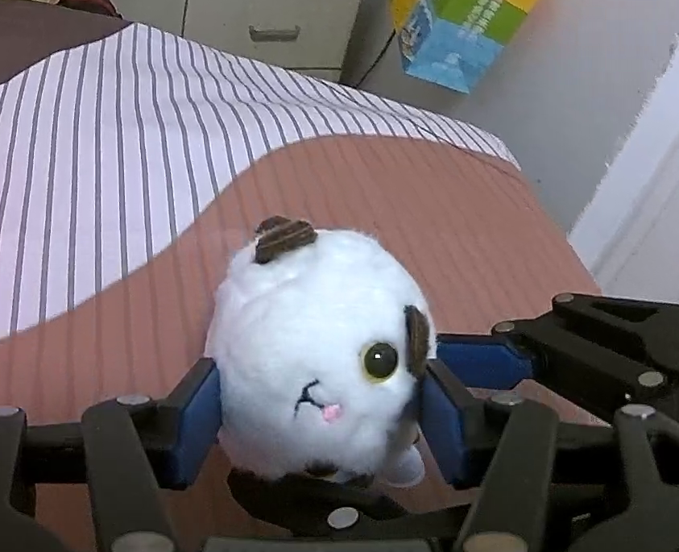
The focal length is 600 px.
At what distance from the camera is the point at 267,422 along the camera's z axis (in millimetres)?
139

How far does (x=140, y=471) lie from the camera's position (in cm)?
7.8

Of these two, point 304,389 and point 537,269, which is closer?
point 304,389

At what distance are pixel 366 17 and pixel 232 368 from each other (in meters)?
1.118

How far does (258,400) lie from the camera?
0.140m

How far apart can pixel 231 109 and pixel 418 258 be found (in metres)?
0.153

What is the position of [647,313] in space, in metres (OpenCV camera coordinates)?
(0.102, 0.014, 0.180)

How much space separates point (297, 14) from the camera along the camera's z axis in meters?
1.032

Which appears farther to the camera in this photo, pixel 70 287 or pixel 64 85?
pixel 64 85

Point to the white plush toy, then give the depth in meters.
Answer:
(309, 350), 0.139 meters

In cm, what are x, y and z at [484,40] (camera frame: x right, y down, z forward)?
(18.2, -28.8, 69.0)

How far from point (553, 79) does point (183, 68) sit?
0.466 metres

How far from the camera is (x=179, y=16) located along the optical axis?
930 mm

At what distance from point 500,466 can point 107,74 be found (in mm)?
357

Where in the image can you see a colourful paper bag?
(462, 3)

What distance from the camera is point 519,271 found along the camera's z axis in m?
0.342

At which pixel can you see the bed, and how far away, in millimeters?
[116,188], 289 millimeters

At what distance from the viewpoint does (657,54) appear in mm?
536

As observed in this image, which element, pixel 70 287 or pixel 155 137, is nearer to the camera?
pixel 70 287

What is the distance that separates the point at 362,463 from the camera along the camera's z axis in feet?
0.456
